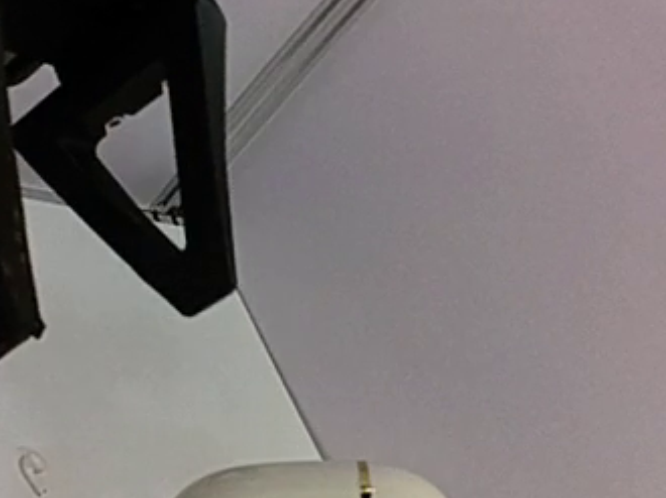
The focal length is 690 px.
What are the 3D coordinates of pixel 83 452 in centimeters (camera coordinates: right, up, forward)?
(-18.7, -15.6, 48.4)

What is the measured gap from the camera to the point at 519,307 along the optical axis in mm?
573

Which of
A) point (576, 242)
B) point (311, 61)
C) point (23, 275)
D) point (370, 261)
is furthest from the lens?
point (311, 61)

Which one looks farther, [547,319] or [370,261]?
[370,261]

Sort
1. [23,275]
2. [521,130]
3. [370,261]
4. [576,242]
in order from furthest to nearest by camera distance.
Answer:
1. [370,261]
2. [521,130]
3. [576,242]
4. [23,275]

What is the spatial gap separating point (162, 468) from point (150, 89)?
0.432 m

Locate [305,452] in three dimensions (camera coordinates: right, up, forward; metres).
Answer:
(-0.026, -0.203, 0.667)

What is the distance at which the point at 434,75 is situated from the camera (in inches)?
25.45

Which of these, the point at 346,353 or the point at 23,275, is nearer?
the point at 23,275

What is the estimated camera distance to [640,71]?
20.69 inches

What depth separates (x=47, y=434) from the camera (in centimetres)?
47.1

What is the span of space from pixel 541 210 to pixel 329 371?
0.870 feet

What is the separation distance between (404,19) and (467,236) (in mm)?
236

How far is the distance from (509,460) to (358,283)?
22.7cm

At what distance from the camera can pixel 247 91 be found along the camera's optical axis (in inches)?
30.43

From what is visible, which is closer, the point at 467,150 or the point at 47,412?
the point at 47,412

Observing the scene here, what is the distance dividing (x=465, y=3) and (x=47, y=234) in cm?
46.0

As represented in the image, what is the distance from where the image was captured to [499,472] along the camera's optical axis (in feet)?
1.859

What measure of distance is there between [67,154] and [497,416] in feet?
1.605

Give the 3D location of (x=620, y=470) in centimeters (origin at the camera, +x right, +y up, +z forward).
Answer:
(23.1, -17.9, 50.3)

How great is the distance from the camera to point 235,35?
70.3 centimetres

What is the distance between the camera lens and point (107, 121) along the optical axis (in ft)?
0.560

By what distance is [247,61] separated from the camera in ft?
2.438
